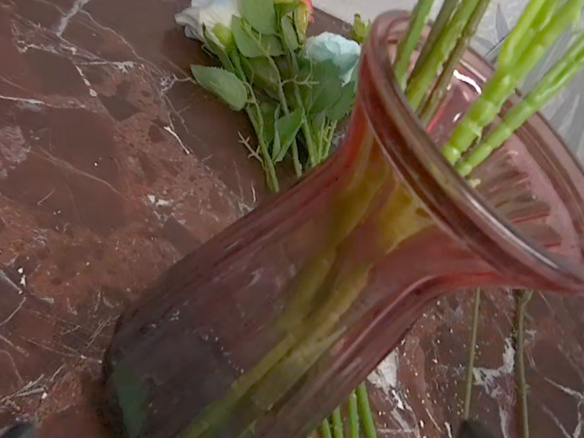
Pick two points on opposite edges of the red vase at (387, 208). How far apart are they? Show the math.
Real size ~ 21.4 cm
Edges: (105, 365), (545, 122)
Size in the image = sqrt((545 - 105)**2 + (365 - 122)**2) = 503 px
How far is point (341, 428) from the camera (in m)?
0.335
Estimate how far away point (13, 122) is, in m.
0.342
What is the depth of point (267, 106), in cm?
49.3
